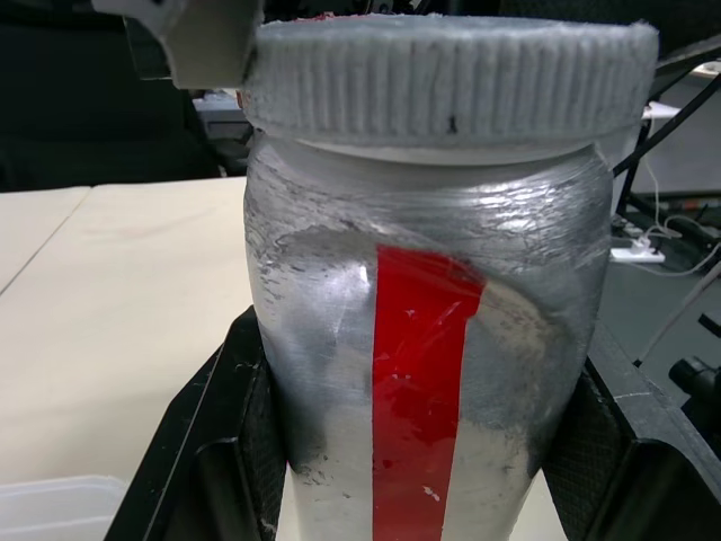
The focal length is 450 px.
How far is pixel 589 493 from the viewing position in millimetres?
62

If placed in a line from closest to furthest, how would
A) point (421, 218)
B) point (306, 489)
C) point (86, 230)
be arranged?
point (421, 218)
point (306, 489)
point (86, 230)

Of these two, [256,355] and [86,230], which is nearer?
[256,355]

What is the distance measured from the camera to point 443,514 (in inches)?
2.75

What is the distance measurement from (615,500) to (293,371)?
1.88 inches

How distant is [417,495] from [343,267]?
0.038 m

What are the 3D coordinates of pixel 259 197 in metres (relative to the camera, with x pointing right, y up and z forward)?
(-0.014, 0.010, 0.061)

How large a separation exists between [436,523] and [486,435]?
0.021 meters

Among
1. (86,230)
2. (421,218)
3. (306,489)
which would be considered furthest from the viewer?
(86,230)

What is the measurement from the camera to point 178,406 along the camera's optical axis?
63 millimetres

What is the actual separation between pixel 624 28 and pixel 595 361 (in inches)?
1.76

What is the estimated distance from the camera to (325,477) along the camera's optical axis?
0.233 ft

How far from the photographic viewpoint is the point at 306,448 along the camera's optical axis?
0.070m

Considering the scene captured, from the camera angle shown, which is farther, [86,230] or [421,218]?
[86,230]

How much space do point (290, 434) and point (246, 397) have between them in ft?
0.046

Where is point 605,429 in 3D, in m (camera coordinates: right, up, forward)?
(0.033, -0.021, 0.060)

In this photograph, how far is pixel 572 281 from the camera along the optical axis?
0.057 m

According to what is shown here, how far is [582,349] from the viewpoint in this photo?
0.061m

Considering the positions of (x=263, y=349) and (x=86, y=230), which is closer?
(x=263, y=349)

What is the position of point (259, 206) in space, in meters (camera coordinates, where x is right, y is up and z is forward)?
(-0.014, 0.009, 0.061)

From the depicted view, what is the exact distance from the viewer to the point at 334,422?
2.51 inches

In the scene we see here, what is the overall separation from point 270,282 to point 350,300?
0.040 ft

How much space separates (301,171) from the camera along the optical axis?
0.057 m
